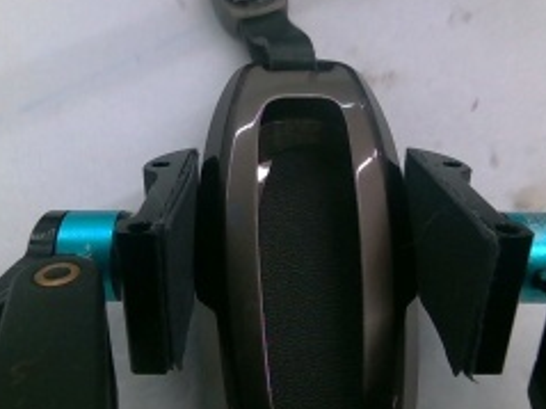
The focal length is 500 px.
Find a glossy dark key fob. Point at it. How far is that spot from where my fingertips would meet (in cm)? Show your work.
Where the fingertips would meet: at (300, 218), depth ≈ 11.4 cm
Glossy dark key fob: at (304, 254), depth ≈ 9.2 cm
Forward = object depth - fingertip depth = 9.2 - 11.4 = -2.2 cm
Right of the fingertips ≈ -0.1 cm
Down from the fingertips ≈ 0.5 cm
Distance = sqrt(forward^2 + right^2 + down^2) = sqrt((-2.2)^2 + (-0.1)^2 + 0.5^2) = 2.3 cm
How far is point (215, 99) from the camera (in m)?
0.130
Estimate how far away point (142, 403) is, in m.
0.098
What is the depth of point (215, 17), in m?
0.142
